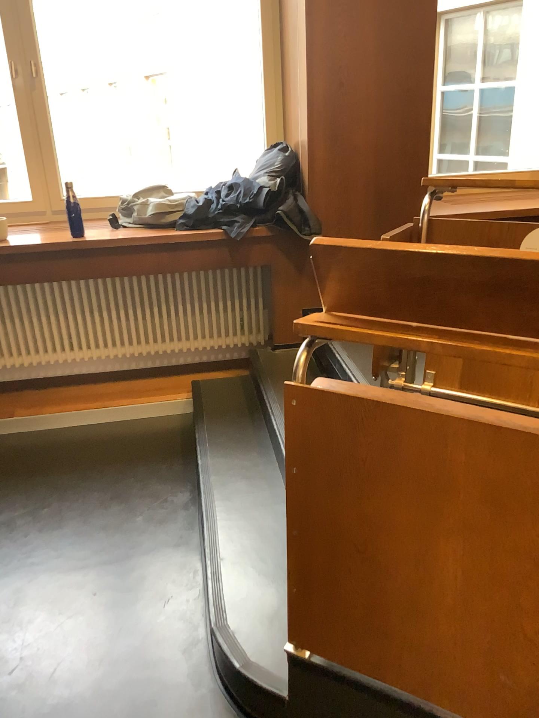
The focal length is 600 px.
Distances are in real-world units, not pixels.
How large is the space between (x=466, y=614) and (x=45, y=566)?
1.58 m

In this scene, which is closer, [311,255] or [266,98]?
[311,255]

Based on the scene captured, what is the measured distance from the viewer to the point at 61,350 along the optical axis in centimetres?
334

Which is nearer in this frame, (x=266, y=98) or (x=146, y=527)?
(x=146, y=527)

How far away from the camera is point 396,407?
104 centimetres

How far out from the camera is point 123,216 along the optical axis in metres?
3.05

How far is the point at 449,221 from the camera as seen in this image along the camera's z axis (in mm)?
2498

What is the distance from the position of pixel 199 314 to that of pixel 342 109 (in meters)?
1.34

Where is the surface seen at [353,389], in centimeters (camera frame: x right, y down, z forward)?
(15, 7, 107)

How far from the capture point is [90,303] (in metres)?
3.27

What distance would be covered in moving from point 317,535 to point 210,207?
6.77 feet

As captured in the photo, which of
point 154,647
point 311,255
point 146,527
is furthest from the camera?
point 146,527

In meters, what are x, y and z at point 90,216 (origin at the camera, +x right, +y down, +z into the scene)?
(-0.99, -0.75, 3.33)

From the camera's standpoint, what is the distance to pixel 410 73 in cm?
276

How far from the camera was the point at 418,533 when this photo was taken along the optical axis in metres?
1.09

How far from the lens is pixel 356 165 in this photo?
113 inches

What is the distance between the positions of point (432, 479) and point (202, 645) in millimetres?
1105

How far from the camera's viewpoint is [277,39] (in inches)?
126

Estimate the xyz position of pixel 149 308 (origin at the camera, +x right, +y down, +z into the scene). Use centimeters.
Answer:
(-67, -24, 337)

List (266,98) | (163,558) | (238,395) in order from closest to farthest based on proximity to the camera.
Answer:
(163,558)
(238,395)
(266,98)

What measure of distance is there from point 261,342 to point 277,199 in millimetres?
783

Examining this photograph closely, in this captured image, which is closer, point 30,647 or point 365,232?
point 30,647

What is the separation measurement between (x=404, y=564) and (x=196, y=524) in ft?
4.38
